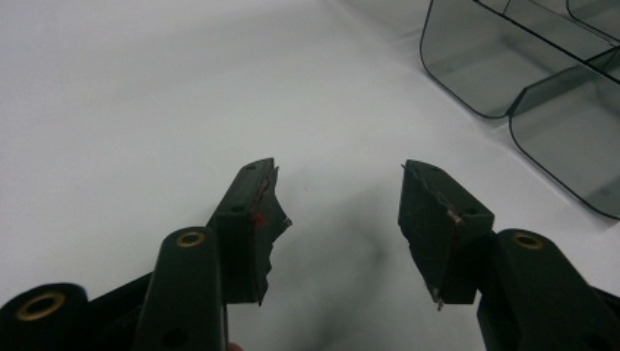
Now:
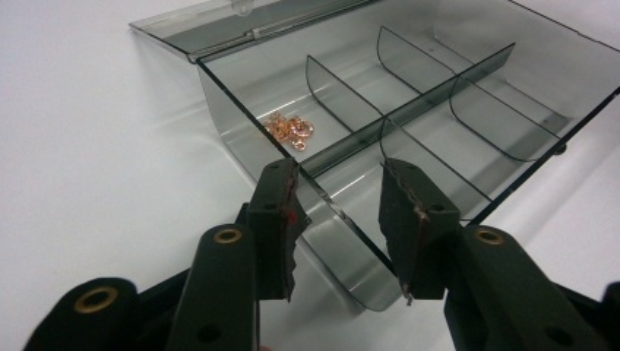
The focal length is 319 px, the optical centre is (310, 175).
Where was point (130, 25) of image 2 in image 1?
out of view
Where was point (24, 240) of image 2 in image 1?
[267, 136]
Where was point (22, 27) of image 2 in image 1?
out of view
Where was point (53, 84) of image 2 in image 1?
[252, 18]
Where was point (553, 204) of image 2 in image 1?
out of view
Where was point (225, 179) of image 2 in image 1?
[433, 103]
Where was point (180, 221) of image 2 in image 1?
[401, 133]
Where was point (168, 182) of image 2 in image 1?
[380, 101]
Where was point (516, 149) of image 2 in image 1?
out of view
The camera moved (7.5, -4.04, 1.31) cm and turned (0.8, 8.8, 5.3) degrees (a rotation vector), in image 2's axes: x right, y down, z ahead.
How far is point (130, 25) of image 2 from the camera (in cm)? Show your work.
Same point in image 1: out of view, so can't triangulate
Depth ~ 22.8 cm
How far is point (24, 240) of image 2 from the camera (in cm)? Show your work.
Same point in image 1: (267, 136)
Lens distortion: small
With the camera's turn undone = (267, 136) rotated by (-0.8, -8.8, -5.3) degrees = (212, 146)
Disparity in x = 212 - 24 = 188 px
Pixels from centre = 212 - 310 = -98 px
Depth = (focal length * move right - pixels from centre * move ahead) / disparity = (319 * 7.5 - (-98) * 1.31) / 188 = (2392.5 - (-128.38)) / 188 = 2520.88 / 188 = 13.4 cm
